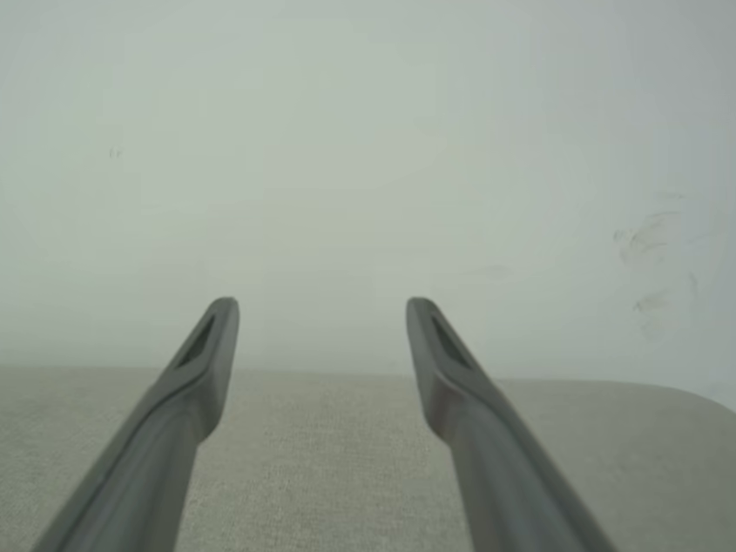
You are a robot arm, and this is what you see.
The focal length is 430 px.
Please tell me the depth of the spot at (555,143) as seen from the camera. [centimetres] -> The spot at (555,143) sits about 57.1 centimetres away.
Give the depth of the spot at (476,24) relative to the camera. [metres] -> About 0.532 metres.
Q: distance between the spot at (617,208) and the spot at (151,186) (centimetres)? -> I get 64.7 centimetres.
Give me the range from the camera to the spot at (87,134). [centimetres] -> About 59.0 centimetres.
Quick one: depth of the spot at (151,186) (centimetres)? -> Depth: 60.9 centimetres.
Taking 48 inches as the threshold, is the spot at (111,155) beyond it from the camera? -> No.
